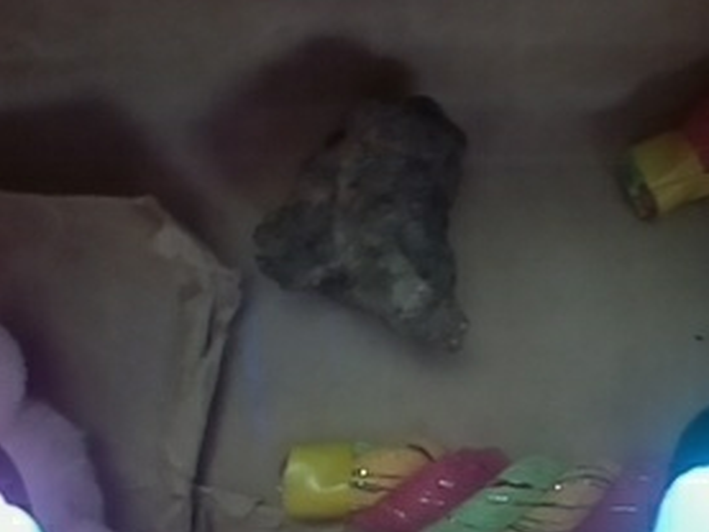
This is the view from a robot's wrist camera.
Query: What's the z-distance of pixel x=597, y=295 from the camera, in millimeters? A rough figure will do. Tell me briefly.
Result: 153 mm or so.
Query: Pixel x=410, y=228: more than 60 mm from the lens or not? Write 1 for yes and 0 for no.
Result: 1
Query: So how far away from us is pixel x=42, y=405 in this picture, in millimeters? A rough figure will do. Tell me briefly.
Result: That's 144 mm.
